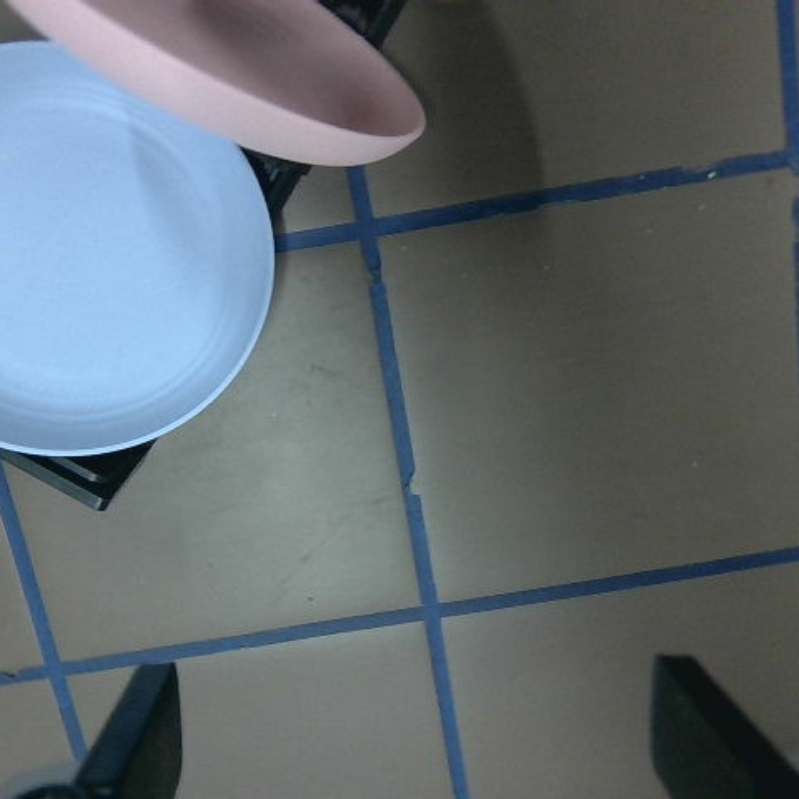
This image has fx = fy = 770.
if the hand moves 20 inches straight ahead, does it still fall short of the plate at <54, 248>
No
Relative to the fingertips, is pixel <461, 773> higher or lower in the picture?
Lower
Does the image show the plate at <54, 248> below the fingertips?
No
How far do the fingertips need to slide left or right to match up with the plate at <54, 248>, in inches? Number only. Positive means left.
6.6
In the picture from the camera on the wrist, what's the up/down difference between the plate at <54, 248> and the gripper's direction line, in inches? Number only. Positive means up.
4.3
